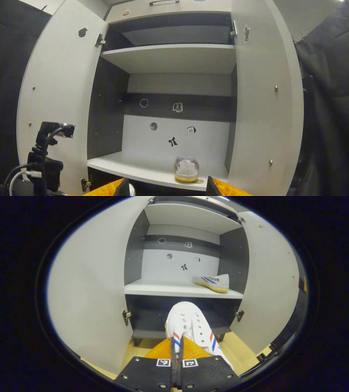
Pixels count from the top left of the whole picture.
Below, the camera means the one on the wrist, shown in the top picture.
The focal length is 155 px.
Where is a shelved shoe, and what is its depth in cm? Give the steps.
Position in the image: (187, 169)
Opposite edges: (174, 170), (198, 170)
Span in pixels = 198 - 174 = 24 px
Real span ~ 6.7 cm
Distance from the camera = focal length * real span / span in pixels = 155 * 6.7 / 24 = 43.3 cm
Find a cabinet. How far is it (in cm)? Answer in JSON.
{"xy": [168, 58], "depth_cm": 52.5}
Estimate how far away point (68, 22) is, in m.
0.306
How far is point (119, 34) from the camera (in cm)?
55.9
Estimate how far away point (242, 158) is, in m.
0.268
